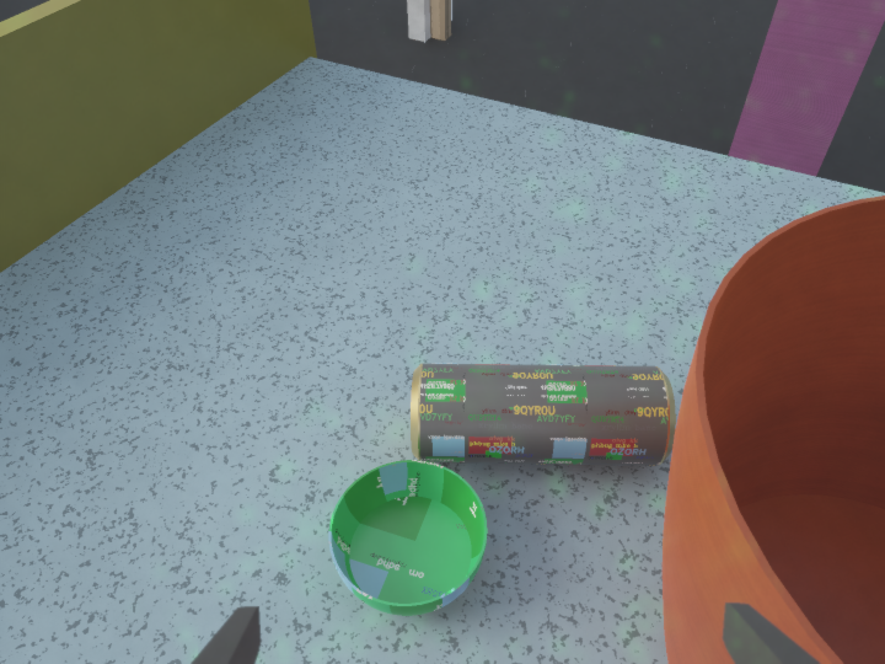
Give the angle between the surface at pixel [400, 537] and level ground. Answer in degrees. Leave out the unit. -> 0
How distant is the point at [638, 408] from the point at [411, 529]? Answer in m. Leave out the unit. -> 0.13
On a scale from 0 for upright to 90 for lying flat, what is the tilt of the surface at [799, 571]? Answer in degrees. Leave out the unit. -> 90
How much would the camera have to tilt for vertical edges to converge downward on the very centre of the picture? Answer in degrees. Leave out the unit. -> 44
